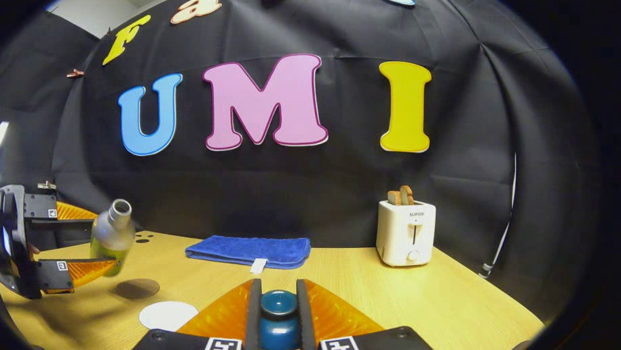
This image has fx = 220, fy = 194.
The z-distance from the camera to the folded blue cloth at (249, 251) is 59.4 cm.
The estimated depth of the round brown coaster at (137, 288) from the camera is 29.8 cm.
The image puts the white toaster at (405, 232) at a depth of 45.1 cm.
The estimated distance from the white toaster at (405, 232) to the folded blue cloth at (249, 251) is 43.9 cm.
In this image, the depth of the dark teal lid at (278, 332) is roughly 8.7 cm.
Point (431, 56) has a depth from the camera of 52.3 cm.
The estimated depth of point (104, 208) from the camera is 70.9 cm.
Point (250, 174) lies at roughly 66.6 cm from the camera.
